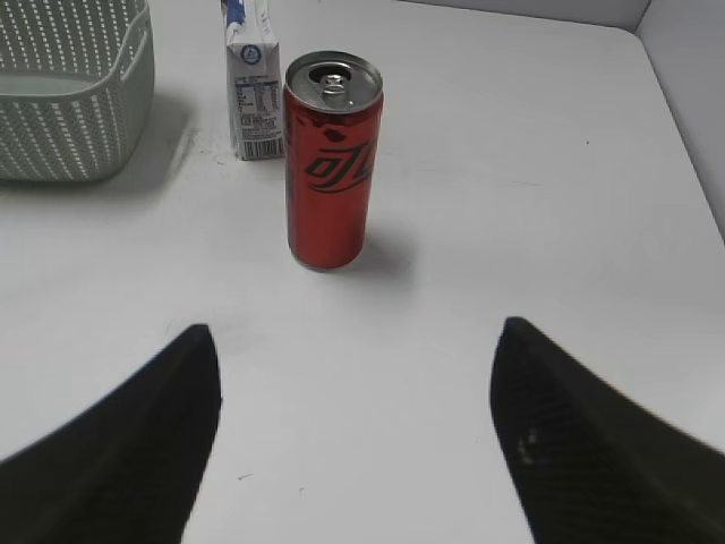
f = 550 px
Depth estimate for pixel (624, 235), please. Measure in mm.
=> 423 mm
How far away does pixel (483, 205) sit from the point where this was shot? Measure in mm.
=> 436 mm
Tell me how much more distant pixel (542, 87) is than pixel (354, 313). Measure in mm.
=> 188 mm
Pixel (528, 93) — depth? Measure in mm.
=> 543 mm
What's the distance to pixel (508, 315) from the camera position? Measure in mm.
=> 368 mm
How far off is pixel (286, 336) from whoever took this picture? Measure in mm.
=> 349 mm
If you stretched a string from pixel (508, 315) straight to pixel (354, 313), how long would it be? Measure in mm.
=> 102 mm
